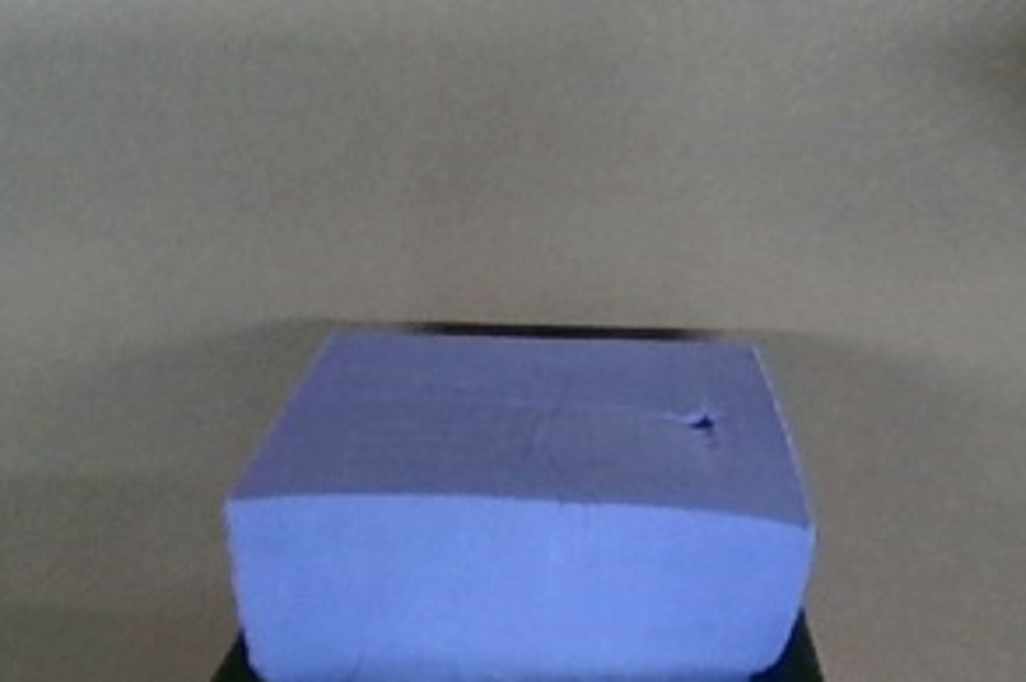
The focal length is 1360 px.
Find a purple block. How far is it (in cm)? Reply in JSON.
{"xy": [470, 512], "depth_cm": 13.4}
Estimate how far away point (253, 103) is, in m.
0.203
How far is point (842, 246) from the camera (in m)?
0.205
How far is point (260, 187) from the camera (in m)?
0.204
